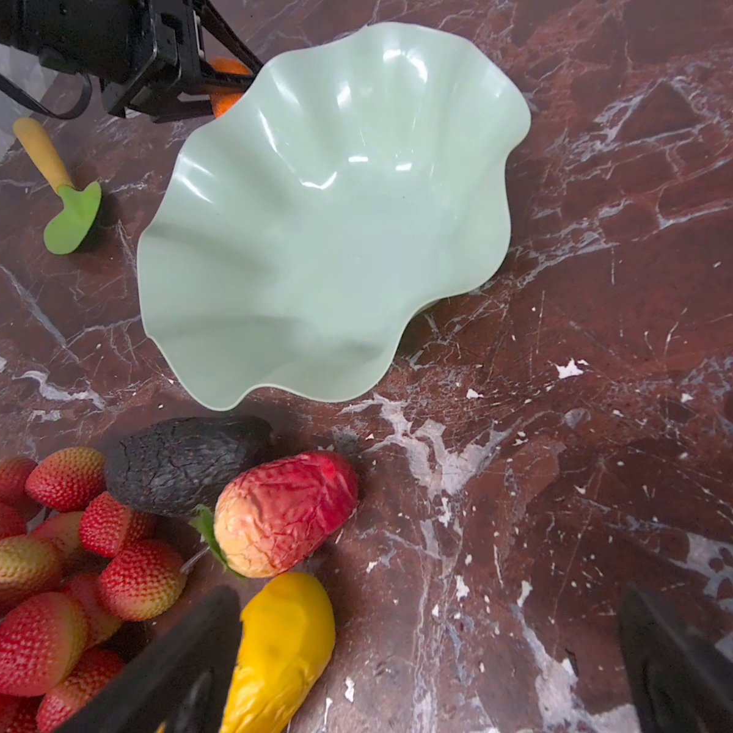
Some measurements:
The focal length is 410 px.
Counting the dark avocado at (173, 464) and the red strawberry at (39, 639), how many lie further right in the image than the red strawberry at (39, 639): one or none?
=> one
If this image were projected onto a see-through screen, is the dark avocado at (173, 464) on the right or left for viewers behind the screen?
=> right
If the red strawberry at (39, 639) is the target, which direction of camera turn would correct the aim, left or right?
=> left
